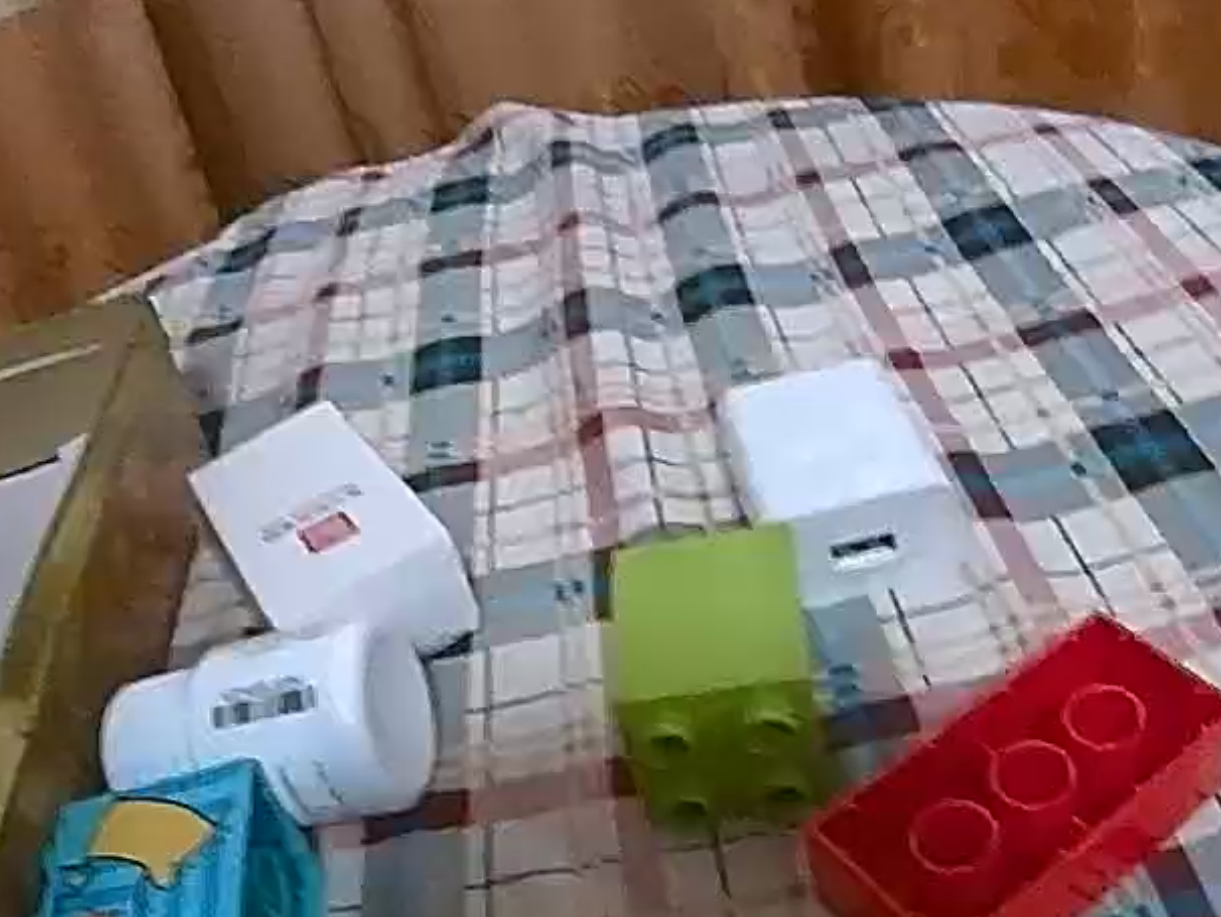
If a spotlight crossed the photo starting at the right edge, would it light the red brick @ (1022, 815) before or after lighting the centre?
Answer:
Before.
Going by the picture, should the white charger be shifted left or right to make it more off-centre?
Answer:
Right.
If the camera photo were rotated 360 degrees, which side of the white cylinder @ (277, 724) would the white charger appear on: left or right?
Answer:
Right.
In a swap of the green block @ (720, 674) and the white cylinder @ (277, 724), is the white cylinder @ (277, 724)'s trip across the image toward the left or right?
Answer:
Right.
